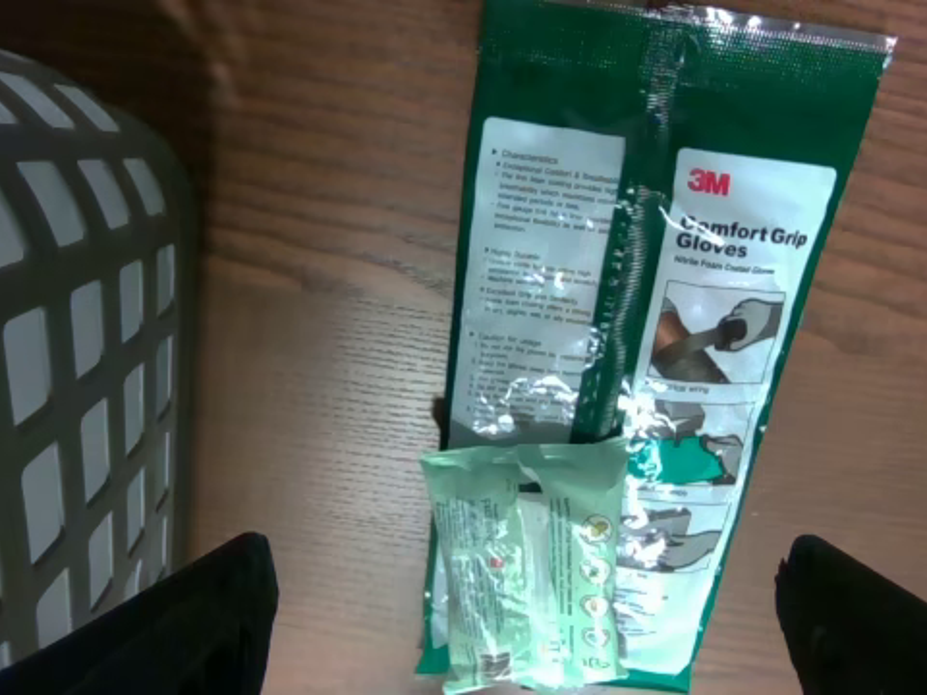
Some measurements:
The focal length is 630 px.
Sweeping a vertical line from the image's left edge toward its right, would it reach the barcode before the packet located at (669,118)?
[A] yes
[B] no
A
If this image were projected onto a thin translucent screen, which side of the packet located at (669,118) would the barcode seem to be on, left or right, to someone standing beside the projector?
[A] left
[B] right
A
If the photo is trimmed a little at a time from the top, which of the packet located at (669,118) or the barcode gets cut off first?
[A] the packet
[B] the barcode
A
